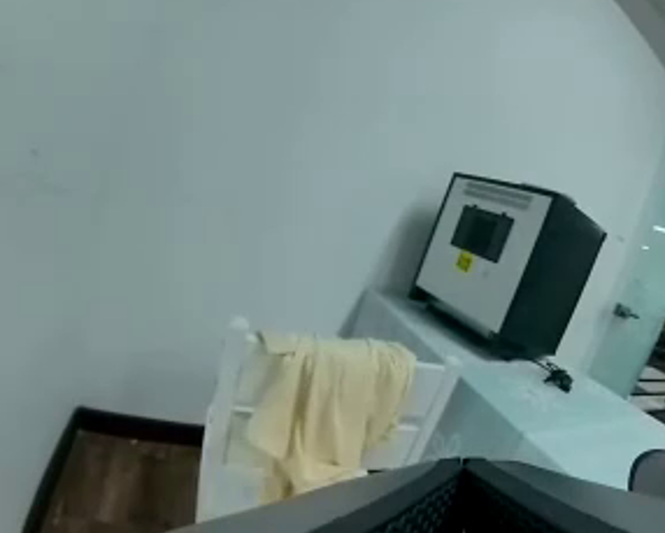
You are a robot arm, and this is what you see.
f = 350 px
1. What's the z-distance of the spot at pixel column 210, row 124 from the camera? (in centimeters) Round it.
107 cm.
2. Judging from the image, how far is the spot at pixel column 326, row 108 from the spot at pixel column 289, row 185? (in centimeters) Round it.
27 cm.
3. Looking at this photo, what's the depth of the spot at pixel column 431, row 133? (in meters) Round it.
1.19 m.
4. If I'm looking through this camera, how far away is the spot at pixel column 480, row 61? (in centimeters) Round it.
115 cm.
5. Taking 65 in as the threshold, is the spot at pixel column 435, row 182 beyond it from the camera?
No.
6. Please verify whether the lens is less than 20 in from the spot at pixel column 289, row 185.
No.
